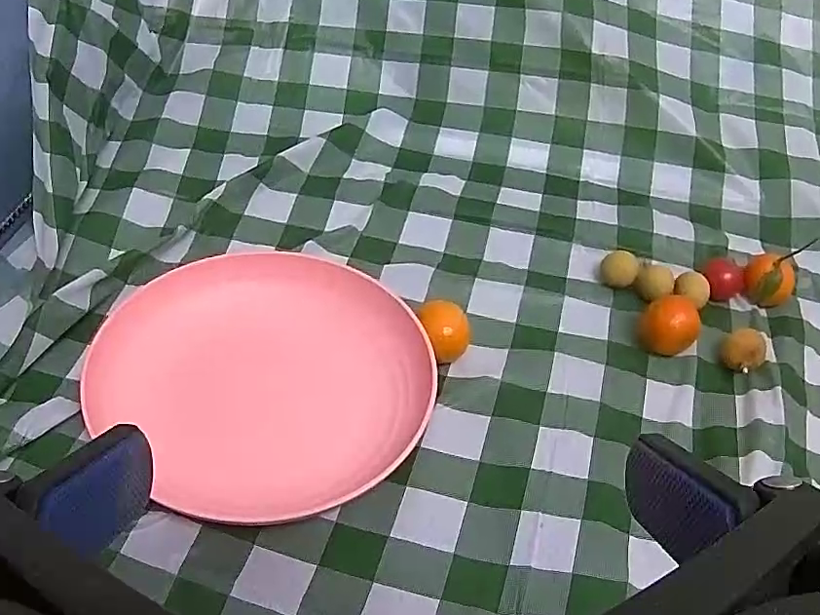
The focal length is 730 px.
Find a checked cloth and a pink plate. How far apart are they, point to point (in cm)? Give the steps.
Checked cloth: at (496, 2), depth ≈ 60.5 cm
Pink plate: at (257, 387), depth ≈ 40.9 cm
Difference in the image plane ≈ 34.3 cm
Depth difference = 60.5 - 40.9 = 19.6 cm
Distance = √(difference in the image plane² + depth difference²) = √(34.3² + 19.6²) = 39.5 cm
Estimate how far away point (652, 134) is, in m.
0.577
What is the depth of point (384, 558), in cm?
33.5
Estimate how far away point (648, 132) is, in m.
0.578
